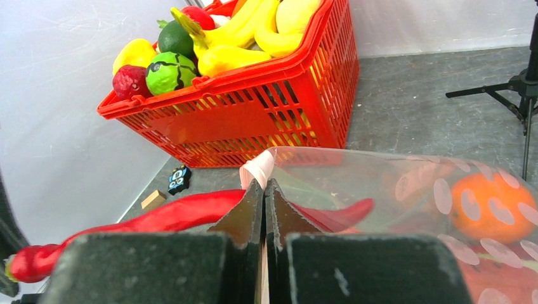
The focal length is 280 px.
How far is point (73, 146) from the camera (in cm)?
65.6
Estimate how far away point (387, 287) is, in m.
0.030
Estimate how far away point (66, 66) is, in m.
0.623
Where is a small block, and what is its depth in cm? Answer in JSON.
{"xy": [152, 199], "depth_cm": 63.3}
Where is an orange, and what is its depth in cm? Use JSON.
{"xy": [489, 206], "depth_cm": 29.1}
